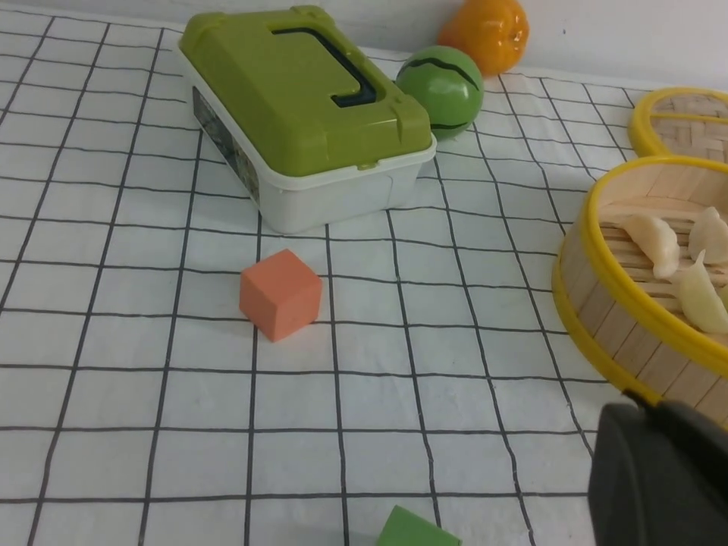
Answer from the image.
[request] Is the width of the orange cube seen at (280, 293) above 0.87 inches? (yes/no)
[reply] Yes.
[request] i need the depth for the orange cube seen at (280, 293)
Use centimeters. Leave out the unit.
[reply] 40.2
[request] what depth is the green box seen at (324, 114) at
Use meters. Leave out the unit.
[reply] 0.440
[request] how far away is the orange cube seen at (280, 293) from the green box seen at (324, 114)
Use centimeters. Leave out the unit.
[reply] 12.2
